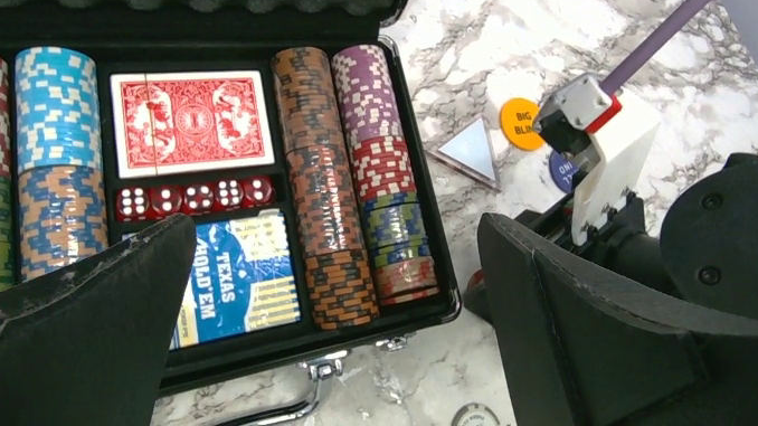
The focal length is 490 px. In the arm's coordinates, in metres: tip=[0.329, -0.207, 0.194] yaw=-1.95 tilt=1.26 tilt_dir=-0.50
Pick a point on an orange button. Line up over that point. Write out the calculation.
Orange button: pixel (517, 113)
Where the gripper would land: (256, 283)
Offset right in the picture ≈ 0.218 m
Offset up in the picture ≈ 0.156 m
Picture right, in the arm's axes = (cos(yaw), sin(yaw)) = (cos(-1.95), sin(-1.95)) = (-0.370, -0.929)
Picture up, in the arm's axes = (-sin(yaw), cos(yaw)) = (0.929, -0.370)
Move = offset right × picture right + offset up × picture up = 0.218 × (-0.370, -0.929) + 0.156 × (0.929, -0.370) = (0.064, -0.260) m
New position = tip + move = (0.329, -0.207) + (0.064, -0.260) = (0.393, -0.467) m
Distance to move = √(0.064² + (-0.260)²) = 0.268 m
Already lined up (within 0.02 m)? 0.268 ≥ 0.02, so no
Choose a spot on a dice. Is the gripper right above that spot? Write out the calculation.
Dice: pixel (257, 186)
Where the gripper would land: (256, 283)
Offset right in the picture ≈ -0.004 m
Offset up in the picture ≈ 0.058 m
Picture right, in the arm's axes = (cos(yaw), sin(yaw)) = (cos(-1.95), sin(-1.95)) = (-0.370, -0.929)
Picture up, in the arm's axes = (-sin(yaw), cos(yaw)) = (0.929, -0.370)
Move = offset right × picture right + offset up × picture up = -0.004 × (-0.370, -0.929) + 0.058 × (0.929, -0.370) = (0.055, -0.018) m
New position = tip + move = (0.329, -0.207) + (0.055, -0.018) = (0.384, -0.225) m
Distance to move = √(0.055² + (-0.018)²) = 0.058 m
Lined up (within 0.02 m)? 0.058 ≥ 0.02, so no
